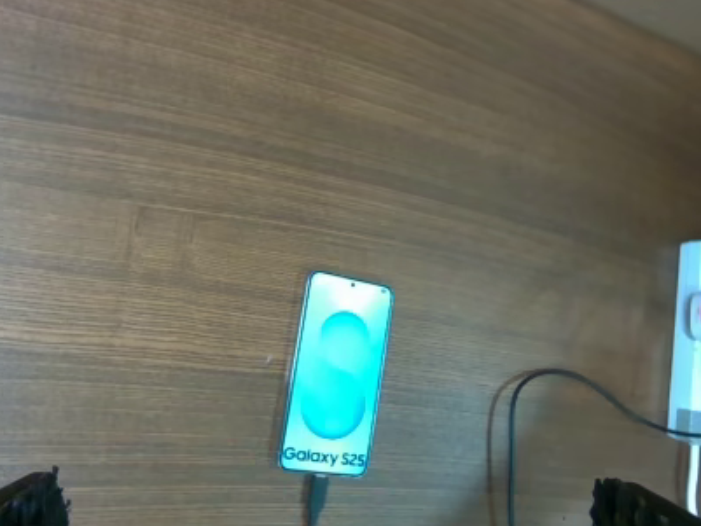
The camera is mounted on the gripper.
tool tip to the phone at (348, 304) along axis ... 312 millimetres
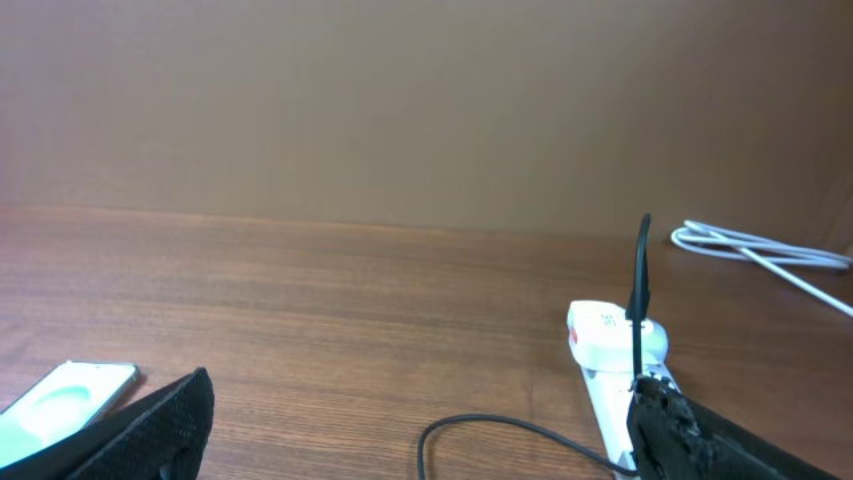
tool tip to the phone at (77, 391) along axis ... 174 millimetres
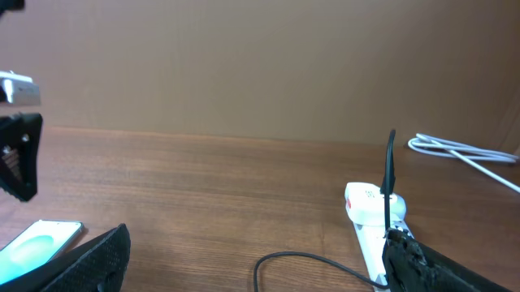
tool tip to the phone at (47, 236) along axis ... 177 millimetres
